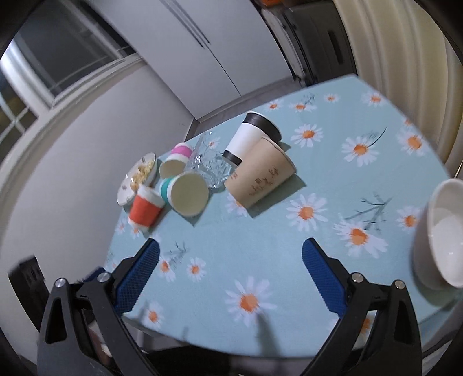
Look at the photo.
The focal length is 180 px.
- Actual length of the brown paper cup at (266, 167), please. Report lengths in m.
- 0.089 m or so.
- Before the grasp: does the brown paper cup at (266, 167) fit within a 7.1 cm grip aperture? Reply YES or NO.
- YES.
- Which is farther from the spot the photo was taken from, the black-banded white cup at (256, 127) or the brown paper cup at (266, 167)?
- The black-banded white cup, I'd say.
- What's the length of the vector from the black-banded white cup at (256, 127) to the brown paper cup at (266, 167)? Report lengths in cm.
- Looks like 8.4 cm.
